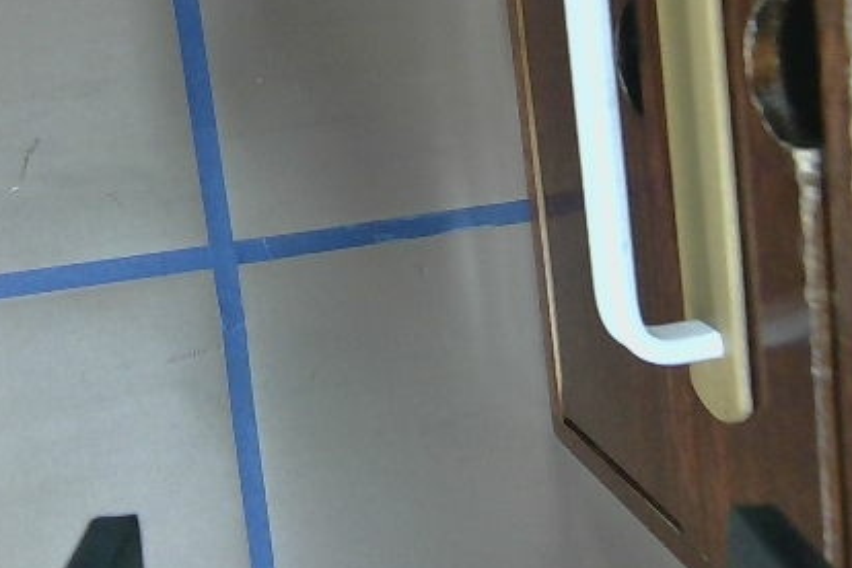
How far do the arm's fingertips sit from the pale metal handle @ (669,344)?
A) 211 millimeters
B) 126 millimeters
B
